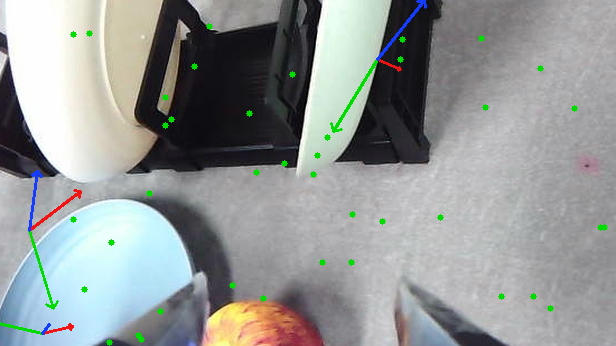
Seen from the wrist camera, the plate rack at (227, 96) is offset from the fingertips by 5.8 cm left.
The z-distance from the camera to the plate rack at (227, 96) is 39.6 cm.
